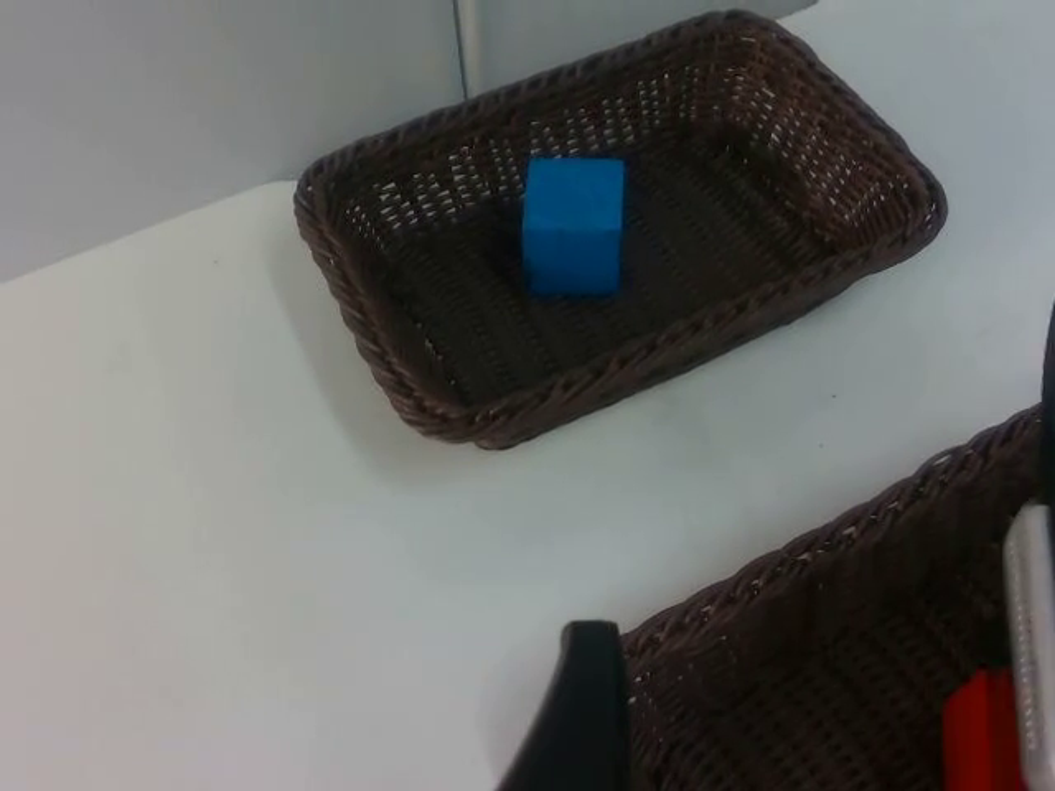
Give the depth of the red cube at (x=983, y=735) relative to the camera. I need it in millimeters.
373mm

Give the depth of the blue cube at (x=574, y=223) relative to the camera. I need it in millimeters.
494mm

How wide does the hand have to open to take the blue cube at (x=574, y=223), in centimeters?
5cm

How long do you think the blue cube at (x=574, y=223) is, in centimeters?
7cm

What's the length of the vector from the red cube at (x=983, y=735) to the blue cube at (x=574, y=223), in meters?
0.28m

